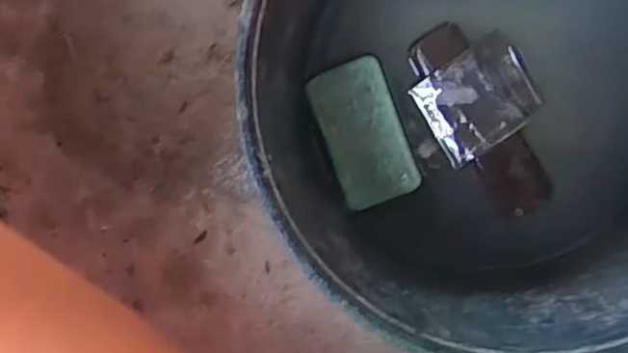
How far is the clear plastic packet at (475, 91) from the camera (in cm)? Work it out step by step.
Endpoints: (420, 38), (487, 151)
True span: about 9.8 cm
Span in pixels = sqrt((487 - 420)^2 + (151 - 38)^2) = 131 px
Focal length: about 610 px
Depth = focal length * true span / span in pixels = 610 * 9.8 / 131 = 45.6 cm
